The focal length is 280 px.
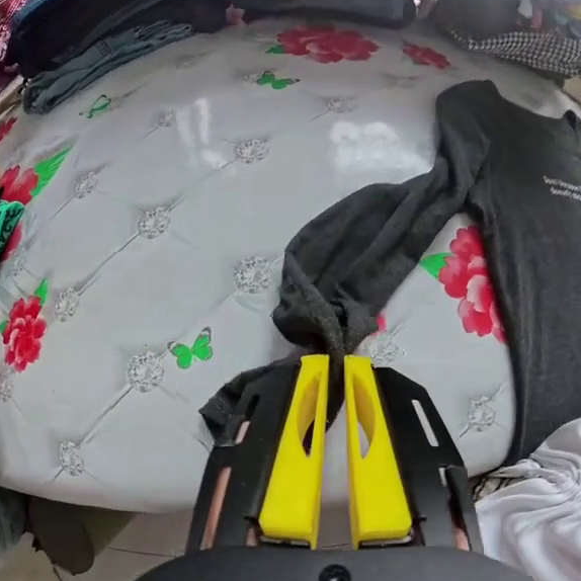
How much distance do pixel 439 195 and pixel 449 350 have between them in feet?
0.76

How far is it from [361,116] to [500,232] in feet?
0.96

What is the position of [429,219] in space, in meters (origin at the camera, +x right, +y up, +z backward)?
(0.186, 0.106, -0.363)

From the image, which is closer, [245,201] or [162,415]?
[162,415]

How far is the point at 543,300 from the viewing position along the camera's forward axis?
33.7cm

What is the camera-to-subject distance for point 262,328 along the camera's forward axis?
0.33 m

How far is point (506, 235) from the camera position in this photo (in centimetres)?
36.5

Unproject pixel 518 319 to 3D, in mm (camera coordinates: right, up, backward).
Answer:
(330, -25, -328)

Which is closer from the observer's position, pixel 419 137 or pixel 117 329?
pixel 117 329

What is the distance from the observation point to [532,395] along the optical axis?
294 mm

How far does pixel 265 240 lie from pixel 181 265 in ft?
0.36

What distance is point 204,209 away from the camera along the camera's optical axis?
38.2cm

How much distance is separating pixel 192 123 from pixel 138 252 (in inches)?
9.22

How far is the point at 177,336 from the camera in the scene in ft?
1.08

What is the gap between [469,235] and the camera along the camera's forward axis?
1.214 feet

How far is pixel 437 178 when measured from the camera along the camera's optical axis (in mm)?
387

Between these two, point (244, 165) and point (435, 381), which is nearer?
point (435, 381)

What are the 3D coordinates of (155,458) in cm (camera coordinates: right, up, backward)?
(-17.1, -18.6, -28.4)

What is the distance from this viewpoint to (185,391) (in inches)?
12.10

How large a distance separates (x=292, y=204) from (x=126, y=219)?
0.24m

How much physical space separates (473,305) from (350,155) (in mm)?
281
